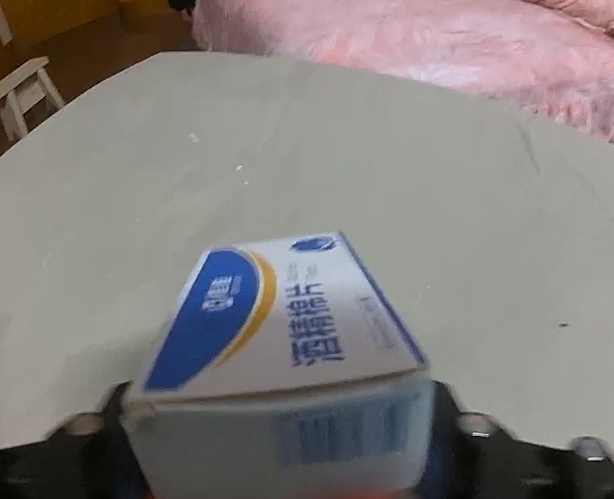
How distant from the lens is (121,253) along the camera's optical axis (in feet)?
0.661

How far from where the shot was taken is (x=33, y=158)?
28.5 cm

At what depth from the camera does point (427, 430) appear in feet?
0.231

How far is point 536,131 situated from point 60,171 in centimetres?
34.6

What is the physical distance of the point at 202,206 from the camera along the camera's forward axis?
0.720ft

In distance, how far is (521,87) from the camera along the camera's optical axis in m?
0.458

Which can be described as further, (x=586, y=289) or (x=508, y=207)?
(x=508, y=207)

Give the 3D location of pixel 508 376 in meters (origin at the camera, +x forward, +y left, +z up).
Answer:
(0.142, -0.080, -0.049)

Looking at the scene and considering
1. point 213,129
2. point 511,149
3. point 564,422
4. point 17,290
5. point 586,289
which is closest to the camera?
point 564,422

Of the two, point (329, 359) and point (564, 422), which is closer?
point (329, 359)

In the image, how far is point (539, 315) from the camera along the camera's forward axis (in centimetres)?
15.8

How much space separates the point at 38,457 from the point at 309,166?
0.202 m

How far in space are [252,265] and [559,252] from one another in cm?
15.3

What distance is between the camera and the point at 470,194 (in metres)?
0.209

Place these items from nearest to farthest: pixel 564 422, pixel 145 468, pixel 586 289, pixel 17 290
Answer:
1. pixel 145 468
2. pixel 564 422
3. pixel 586 289
4. pixel 17 290

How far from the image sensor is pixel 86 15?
257.2cm

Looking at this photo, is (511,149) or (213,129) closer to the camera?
(511,149)

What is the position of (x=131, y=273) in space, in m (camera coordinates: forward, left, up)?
(0.192, 0.087, -0.012)

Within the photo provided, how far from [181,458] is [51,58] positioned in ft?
9.882

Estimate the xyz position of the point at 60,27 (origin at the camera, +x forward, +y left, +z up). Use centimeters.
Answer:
(255.3, 198.7, 181.9)

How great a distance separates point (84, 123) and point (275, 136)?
0.610ft

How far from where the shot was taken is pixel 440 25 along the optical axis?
0.531 metres

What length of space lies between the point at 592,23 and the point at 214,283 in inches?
34.74
